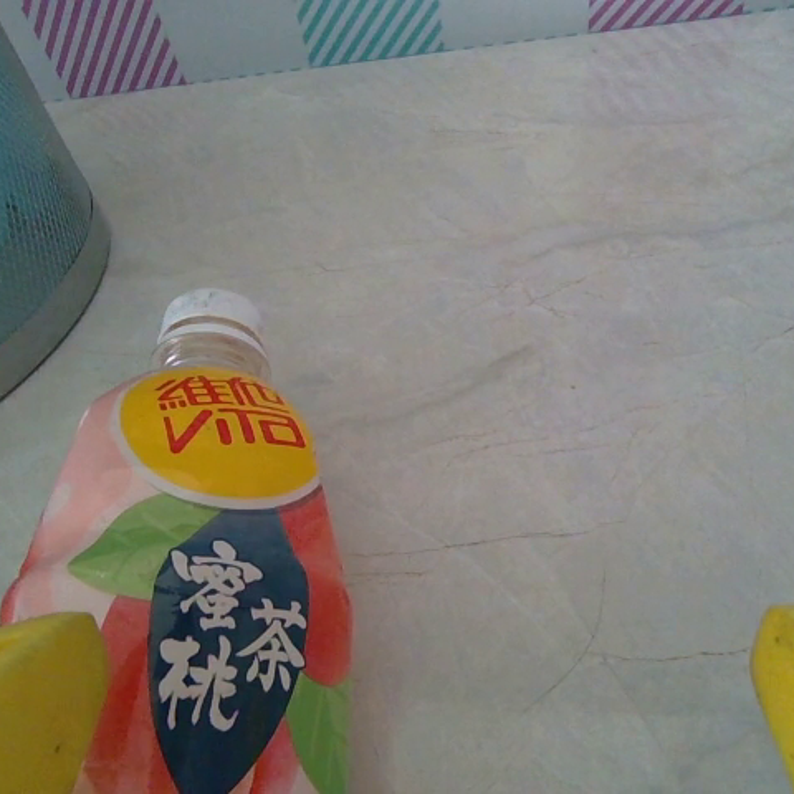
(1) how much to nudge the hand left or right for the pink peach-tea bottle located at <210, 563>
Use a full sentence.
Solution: I need to move sideways to line up with the pink peach-tea bottle located at <210, 563>, and the move is 3.8 centimetres left.
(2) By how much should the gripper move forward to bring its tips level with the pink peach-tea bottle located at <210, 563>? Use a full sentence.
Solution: The forward distance from the fingertips along the gripper's pointing direction to the pink peach-tea bottle located at <210, 563> is 2.3 centimetres.
